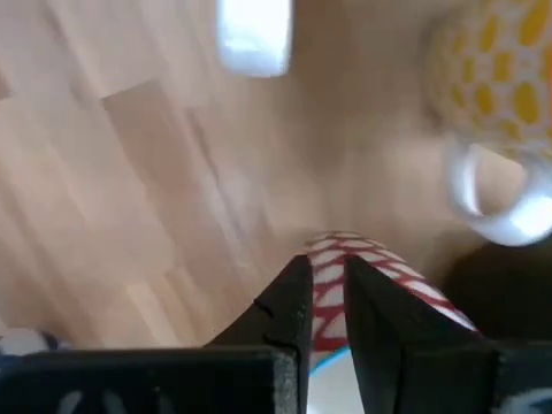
* **relative depth the point at column 121, row 240 wrt the yellow-dotted mug at column 529, row 79:** 161 millimetres.
* **the point at column 252, row 135 z-depth:** 238 millimetres.
* **the point at column 170, row 67 range from camera:** 224 millimetres.
* **the yellow-dotted mug at column 529, row 79 to the point at column 121, row 240 straight line:** 241 millimetres.
* **depth offset the point at column 0, row 136 relative to the point at column 533, row 197:** 120 millimetres.
* **the point at column 0, row 136 to the point at column 170, row 67 straight line:** 111 millimetres.
* **camera range to the point at column 301, row 31:** 180 millimetres.
* **camera depth of the point at column 146, row 60:** 222 millimetres.
